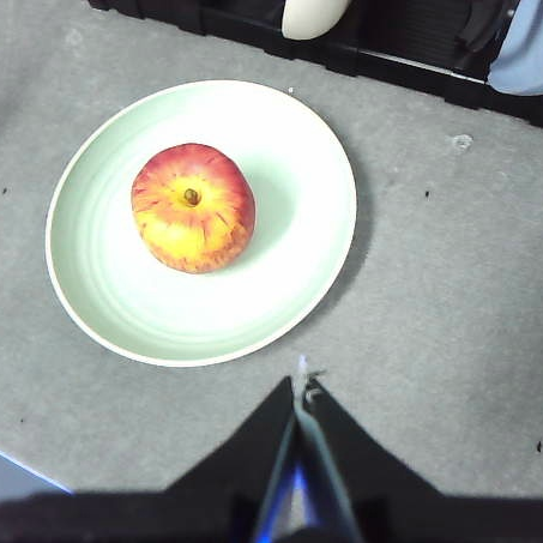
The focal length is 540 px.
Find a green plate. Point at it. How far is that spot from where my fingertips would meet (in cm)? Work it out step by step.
Where the fingertips would meet: pixel (300, 390), depth: about 13.4 cm
Green plate: pixel (297, 264), depth: about 34.7 cm
Forward = object depth - fingertip depth = 34.7 - 13.4 = 21.3 cm
Right of the fingertips: about -0.2 cm
Down from the fingertips: about -4.0 cm
Distance = sqrt(forward^2 + right^2 + down^2) = sqrt(21.3^2 + (-0.2)^2 + (-4.0)^2) = 21.7 cm
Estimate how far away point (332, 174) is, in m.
0.35
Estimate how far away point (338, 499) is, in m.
0.08
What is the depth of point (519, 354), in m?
0.31
